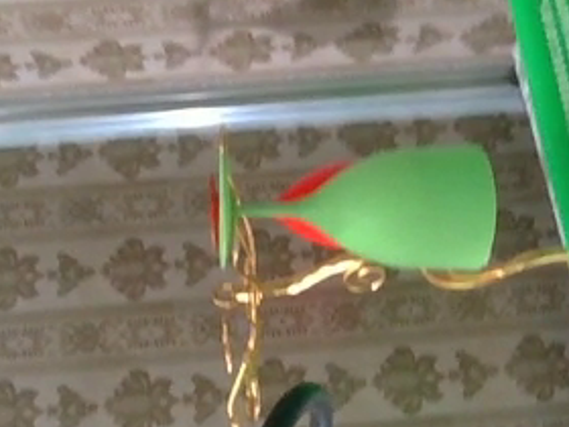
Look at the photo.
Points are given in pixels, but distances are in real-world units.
From the spot at pixel column 157, row 100 to the spot at pixel column 385, row 415 it is 16.3 inches.
The vector from the spot at pixel column 135, row 232 to the spot at pixel column 116, row 375 has a length of 6.0 inches.
The distance between the lens and the spot at pixel column 147, row 326 is 32.2 inches.
The z-distance from the camera to the spot at pixel column 135, row 232 is 33.6 inches.
In this image, the depth of the spot at pixel column 565, row 131 is roughly 22.5 inches.
The distance separating the spot at pixel column 147, row 326 and the spot at pixel column 565, row 131 is roughly 17.9 inches.
